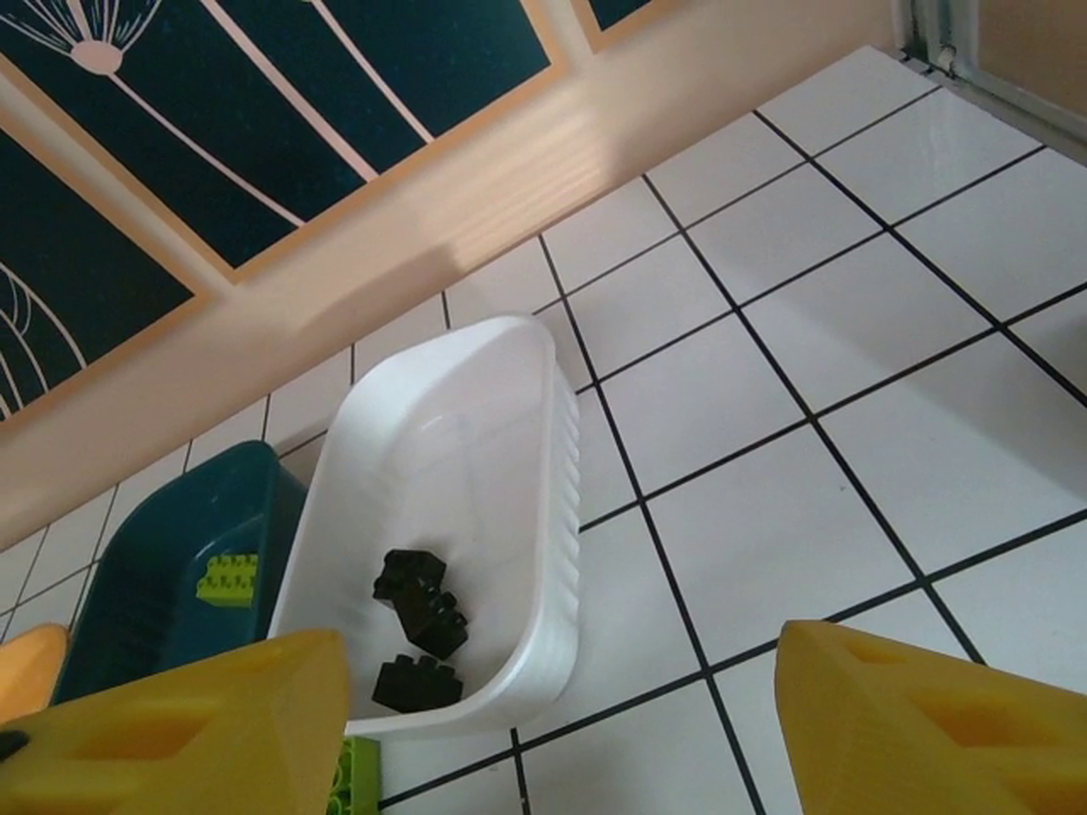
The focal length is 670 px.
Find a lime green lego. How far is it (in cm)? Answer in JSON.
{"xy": [228, 584], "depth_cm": 46.1}
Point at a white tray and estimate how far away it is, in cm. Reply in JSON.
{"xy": [450, 449], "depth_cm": 46.5}
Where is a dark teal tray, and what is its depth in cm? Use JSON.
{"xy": [145, 623], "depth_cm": 47.7}
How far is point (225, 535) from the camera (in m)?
0.52
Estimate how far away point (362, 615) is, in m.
0.40
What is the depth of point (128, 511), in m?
0.64
